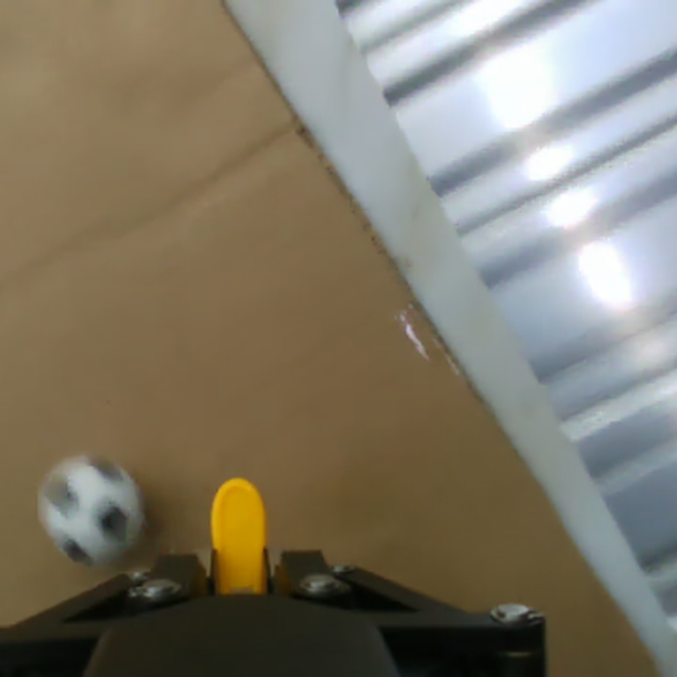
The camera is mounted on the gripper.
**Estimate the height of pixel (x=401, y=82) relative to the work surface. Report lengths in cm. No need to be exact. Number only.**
0

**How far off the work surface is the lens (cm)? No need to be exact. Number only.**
34

